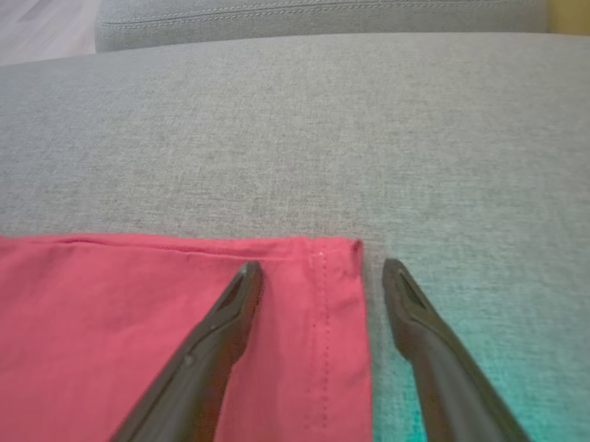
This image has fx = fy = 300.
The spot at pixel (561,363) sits 8 centimeters from the camera.
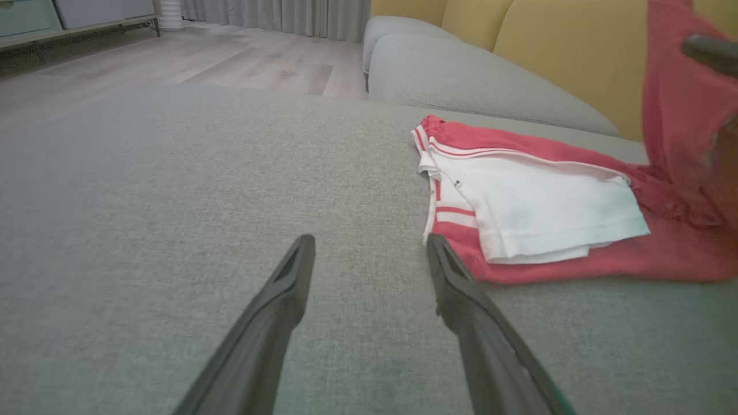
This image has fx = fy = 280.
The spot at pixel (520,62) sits 120 centimeters from the camera.
